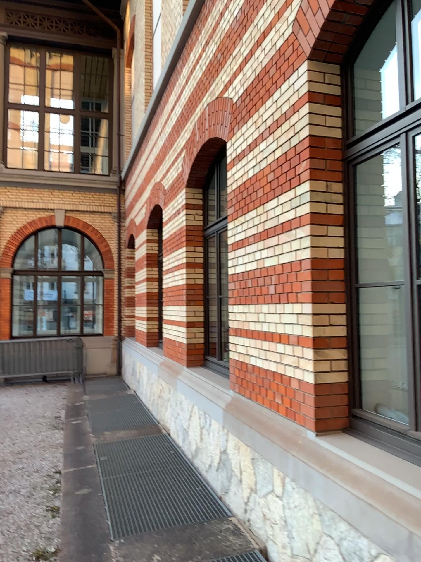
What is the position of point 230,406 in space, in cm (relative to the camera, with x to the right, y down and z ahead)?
(18, 116, 412)

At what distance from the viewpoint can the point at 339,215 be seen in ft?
9.71

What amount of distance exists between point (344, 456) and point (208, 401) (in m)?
2.32

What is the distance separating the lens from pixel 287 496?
9.53 ft

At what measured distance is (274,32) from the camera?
11.3 ft

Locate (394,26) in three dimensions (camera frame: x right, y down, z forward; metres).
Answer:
(1.01, -1.35, 2.53)

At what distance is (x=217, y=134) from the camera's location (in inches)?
186

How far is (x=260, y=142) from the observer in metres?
3.65

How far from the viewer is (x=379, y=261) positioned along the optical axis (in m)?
3.09

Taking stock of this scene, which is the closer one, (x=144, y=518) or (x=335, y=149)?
(x=335, y=149)

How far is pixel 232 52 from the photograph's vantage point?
4.29 meters

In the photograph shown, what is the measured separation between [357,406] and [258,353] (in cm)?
92

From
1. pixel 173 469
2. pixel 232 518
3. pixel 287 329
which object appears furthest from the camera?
pixel 173 469

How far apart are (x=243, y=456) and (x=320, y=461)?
1141 mm

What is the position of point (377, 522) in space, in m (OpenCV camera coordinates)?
(0.75, 1.11, 2.08)

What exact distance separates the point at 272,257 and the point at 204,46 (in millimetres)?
2829

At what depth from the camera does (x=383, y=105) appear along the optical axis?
2594 mm

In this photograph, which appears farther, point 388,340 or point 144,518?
point 144,518

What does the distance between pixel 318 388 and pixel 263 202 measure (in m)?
1.49

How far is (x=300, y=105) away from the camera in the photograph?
10.1 feet

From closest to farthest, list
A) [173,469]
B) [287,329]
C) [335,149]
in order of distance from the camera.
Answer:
[335,149], [287,329], [173,469]

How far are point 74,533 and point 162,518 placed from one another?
2.22 ft

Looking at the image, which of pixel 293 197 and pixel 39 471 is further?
pixel 39 471
